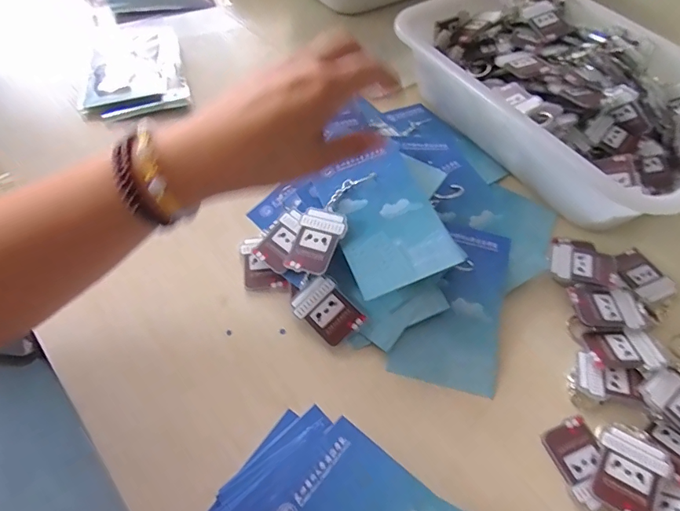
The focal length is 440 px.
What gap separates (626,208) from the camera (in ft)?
1.224

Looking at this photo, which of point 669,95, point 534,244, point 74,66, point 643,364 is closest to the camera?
point 643,364

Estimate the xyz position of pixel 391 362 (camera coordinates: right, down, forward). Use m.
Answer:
(0.038, 0.079, 0.329)

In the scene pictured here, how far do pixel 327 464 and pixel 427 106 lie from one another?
0.403 meters

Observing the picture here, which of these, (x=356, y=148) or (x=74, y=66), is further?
(x=74, y=66)

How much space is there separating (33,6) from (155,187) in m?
0.702

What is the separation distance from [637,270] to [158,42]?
57.0 cm

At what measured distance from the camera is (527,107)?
1.394ft

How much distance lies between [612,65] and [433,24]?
0.193m

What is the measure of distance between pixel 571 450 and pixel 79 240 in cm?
33.3

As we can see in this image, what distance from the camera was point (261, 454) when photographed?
0.286 metres

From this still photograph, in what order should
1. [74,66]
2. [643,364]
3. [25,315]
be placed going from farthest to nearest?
1. [74,66]
2. [643,364]
3. [25,315]

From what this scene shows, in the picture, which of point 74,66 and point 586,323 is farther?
point 74,66

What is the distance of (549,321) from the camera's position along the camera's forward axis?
1.185ft

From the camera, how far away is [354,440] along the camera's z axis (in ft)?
0.911

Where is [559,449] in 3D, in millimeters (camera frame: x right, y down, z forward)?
(148, 131, 300)

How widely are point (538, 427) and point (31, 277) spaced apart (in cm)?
33.2

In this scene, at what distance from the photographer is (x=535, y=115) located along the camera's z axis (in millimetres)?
421

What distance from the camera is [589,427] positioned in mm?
311

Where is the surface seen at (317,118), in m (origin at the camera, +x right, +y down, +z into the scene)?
(-0.012, -0.076, 0.245)

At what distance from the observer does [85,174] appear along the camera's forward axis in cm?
22.1

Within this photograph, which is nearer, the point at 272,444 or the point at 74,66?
the point at 272,444

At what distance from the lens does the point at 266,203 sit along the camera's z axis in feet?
1.335
